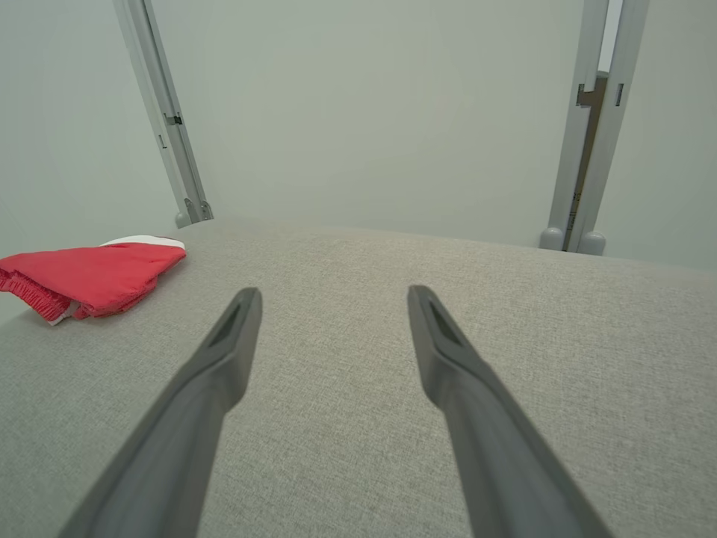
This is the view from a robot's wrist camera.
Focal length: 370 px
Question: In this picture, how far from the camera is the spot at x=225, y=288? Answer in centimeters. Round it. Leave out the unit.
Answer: 41

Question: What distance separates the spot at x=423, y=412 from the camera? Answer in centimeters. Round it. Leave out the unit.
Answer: 25

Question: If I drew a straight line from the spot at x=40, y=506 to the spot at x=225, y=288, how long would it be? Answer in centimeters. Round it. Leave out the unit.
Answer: 24

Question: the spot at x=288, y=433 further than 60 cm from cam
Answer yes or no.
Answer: No

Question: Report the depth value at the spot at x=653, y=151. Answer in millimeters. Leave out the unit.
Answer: 650

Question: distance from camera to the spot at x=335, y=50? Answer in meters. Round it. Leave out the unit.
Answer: 0.78

